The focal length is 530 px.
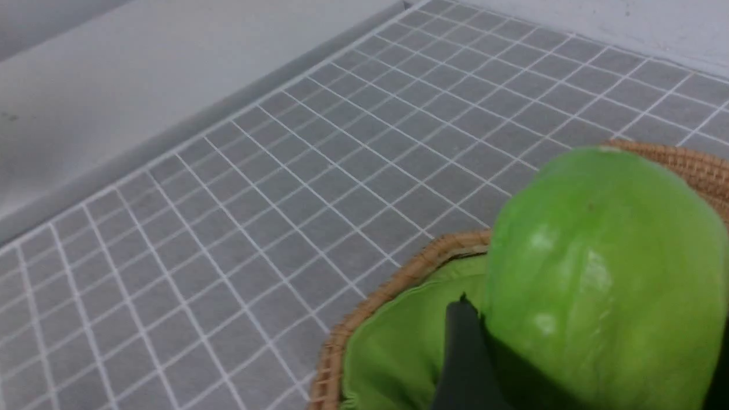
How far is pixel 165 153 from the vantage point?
611mm

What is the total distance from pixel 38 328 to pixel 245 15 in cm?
50.1

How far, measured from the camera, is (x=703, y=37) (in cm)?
48.0

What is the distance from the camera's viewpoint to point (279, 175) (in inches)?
21.97

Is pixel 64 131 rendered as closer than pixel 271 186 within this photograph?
No

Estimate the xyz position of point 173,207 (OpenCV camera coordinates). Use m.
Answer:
(-0.195, 0.003, 0.547)

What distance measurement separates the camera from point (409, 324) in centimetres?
26.2

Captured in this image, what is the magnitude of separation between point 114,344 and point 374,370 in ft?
0.95

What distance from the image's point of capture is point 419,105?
589mm

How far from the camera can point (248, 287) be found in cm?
46.4

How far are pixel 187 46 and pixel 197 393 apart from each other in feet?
1.67

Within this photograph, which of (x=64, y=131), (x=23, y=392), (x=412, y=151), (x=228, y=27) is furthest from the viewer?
(x=228, y=27)

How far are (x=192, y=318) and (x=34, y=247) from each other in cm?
22.0

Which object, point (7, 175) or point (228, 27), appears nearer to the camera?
point (7, 175)

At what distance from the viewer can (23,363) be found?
1.458ft

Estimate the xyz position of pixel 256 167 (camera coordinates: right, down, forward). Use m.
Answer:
(-0.117, -0.040, 0.572)

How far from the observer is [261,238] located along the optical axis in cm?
50.2
